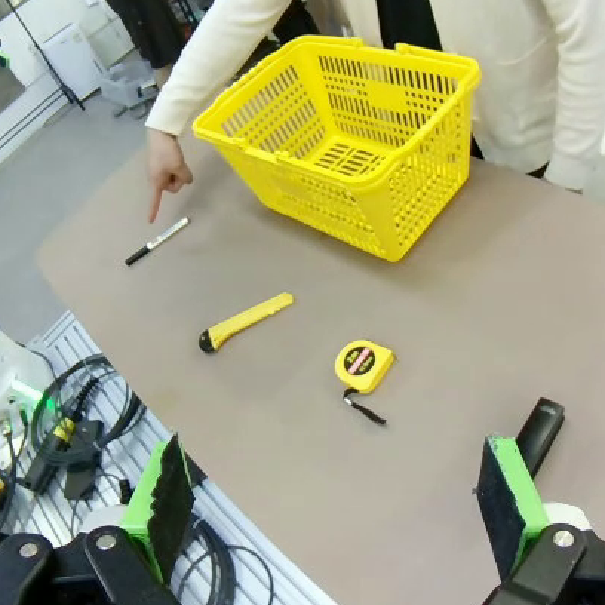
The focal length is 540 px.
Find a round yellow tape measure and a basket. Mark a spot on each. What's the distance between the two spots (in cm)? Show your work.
Round yellow tape measure: pixel (362, 362), depth ~ 62.5 cm
Basket: pixel (346, 132), depth ~ 90.8 cm
Gap in the image plane ~ 35.2 cm
Depth gap = 90.8 - 62.5 = 28.3 cm
Distance = sqrt(gap in the image plane**2 + depth gap**2) = sqrt(35.2**2 + 28.3**2) = 45.2 cm
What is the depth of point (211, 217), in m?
0.913
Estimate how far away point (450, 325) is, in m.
0.640
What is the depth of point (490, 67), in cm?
72.2
